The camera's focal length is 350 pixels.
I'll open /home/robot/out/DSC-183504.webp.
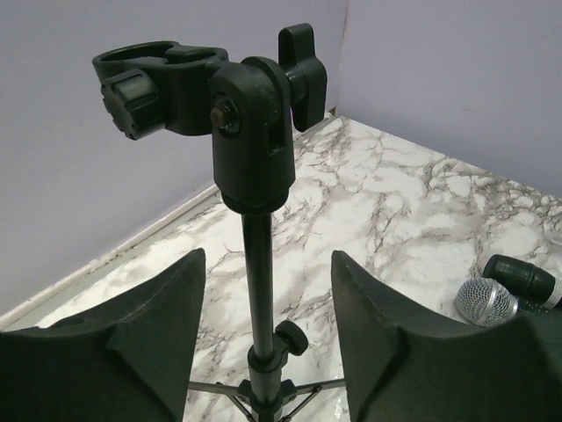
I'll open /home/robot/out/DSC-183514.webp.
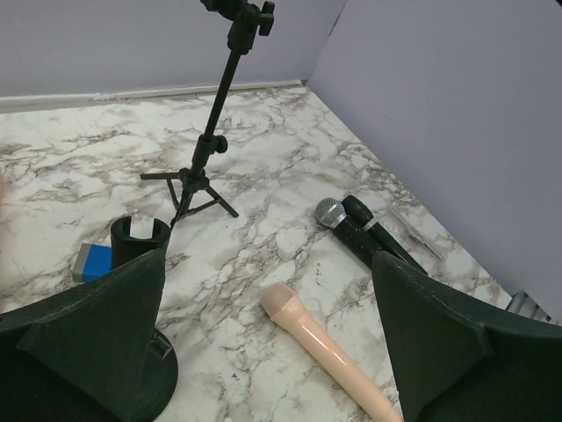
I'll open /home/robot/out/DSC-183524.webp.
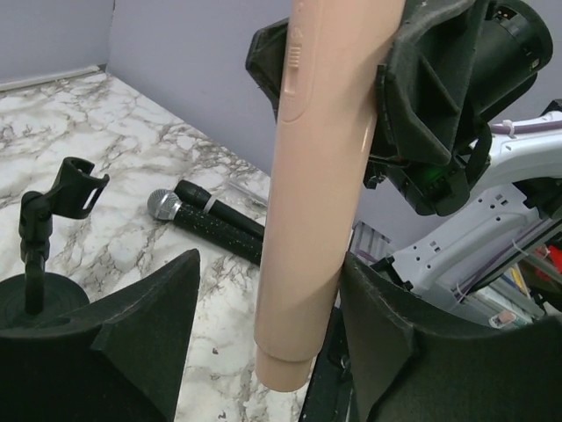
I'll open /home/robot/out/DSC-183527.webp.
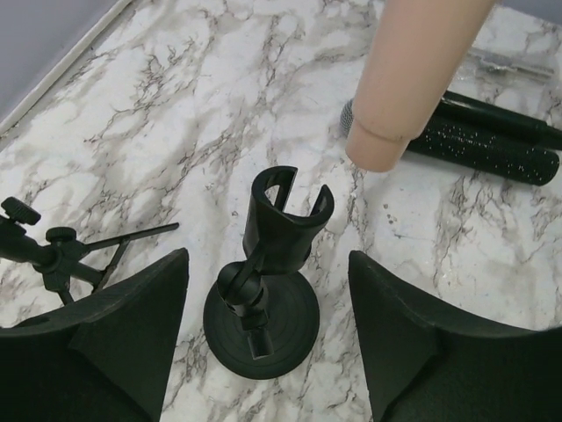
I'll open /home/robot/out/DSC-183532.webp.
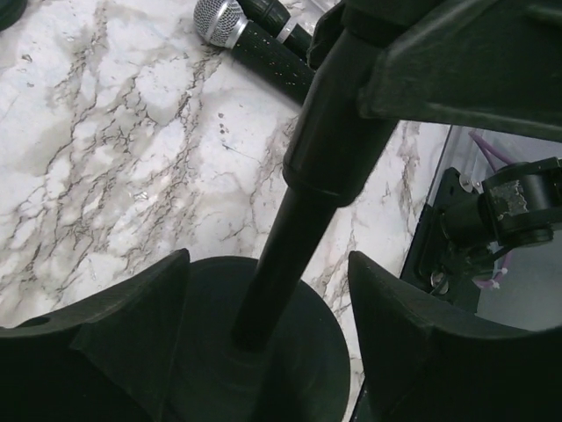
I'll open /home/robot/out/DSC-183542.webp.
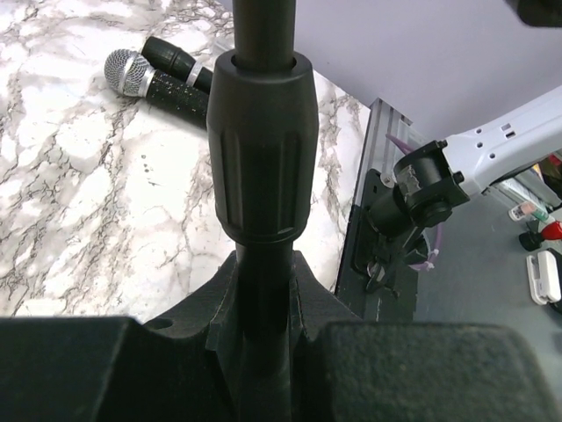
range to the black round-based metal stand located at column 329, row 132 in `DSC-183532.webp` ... 8.5cm
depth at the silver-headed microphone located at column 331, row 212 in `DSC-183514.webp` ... 59.2cm
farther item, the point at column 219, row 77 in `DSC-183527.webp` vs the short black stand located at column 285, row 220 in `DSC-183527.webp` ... The point at column 219, row 77 in `DSC-183527.webp`
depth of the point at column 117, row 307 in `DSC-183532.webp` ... 8.6cm
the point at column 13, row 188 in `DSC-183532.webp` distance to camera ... 25.0cm
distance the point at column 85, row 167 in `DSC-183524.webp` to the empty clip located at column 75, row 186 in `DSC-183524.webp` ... 3.3cm
